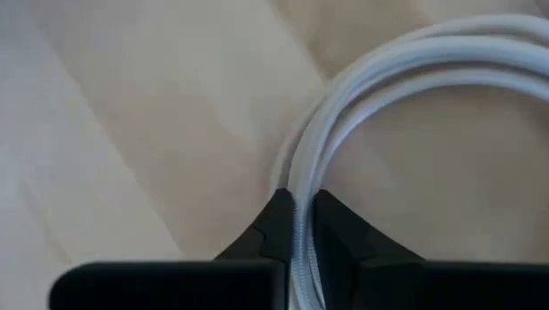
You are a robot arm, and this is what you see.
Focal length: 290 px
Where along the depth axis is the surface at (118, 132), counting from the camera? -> 130mm
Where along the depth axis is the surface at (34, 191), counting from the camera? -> 134mm
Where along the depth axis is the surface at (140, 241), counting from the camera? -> 128mm
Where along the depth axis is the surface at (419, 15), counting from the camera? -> 117mm
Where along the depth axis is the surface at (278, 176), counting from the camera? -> 117mm
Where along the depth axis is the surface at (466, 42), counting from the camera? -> 97mm
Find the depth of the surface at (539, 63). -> 96mm
